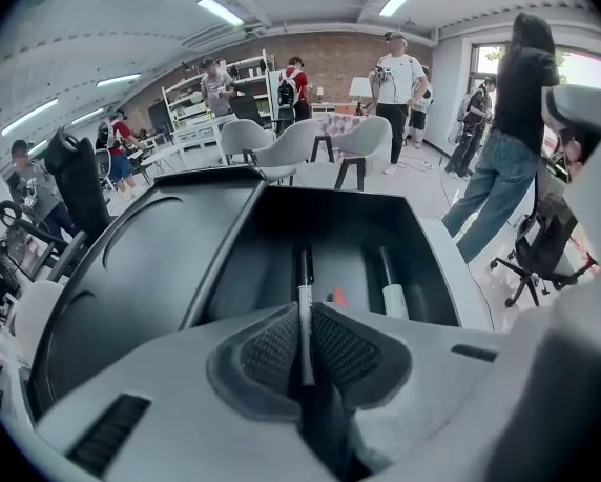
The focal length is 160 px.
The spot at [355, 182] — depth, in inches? ~33.9 inches.
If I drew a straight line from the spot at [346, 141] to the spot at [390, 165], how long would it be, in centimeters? ~126.8 centimeters.
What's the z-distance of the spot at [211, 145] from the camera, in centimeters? ~315.1 centimeters.
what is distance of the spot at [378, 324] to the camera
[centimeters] ~6.9 centimeters.
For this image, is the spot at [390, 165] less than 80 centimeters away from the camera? No.
